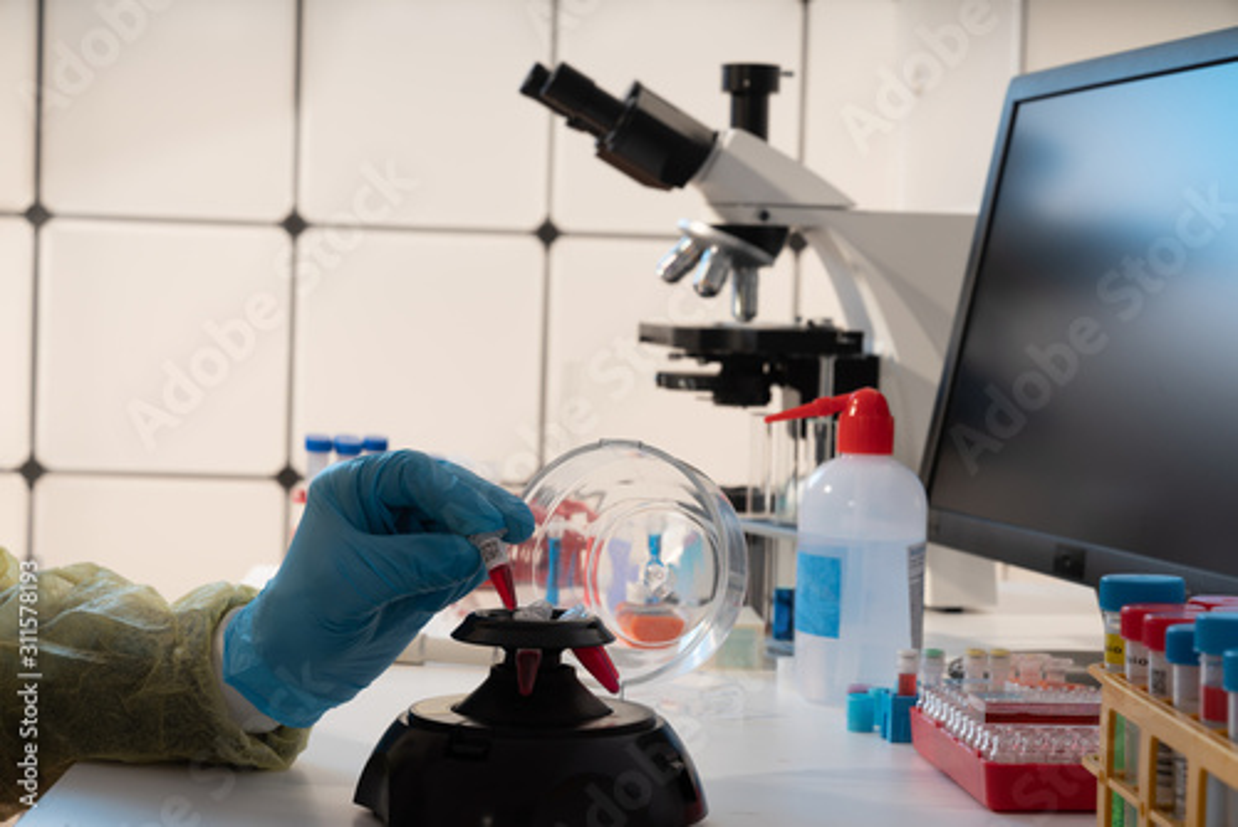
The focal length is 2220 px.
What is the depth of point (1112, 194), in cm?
132.9
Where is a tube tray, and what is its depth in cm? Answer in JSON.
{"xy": [1004, 776], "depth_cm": 109.9}
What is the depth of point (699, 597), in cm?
130.7
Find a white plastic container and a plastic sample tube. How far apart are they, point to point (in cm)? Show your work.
White plastic container: pixel (857, 555), depth ≈ 132.7 cm
Plastic sample tube: pixel (1137, 672), depth ≈ 95.9 cm
Gap in the image plane ≈ 8.6 cm
Depth gap = 132.7 − 95.9 = 36.8 cm
Distance = √(gap in the image plane² + depth gap²) = √(8.6² + 36.8²) = 37.8 cm
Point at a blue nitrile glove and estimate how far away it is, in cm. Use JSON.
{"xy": [362, 580], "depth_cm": 110.3}
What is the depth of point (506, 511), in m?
1.111
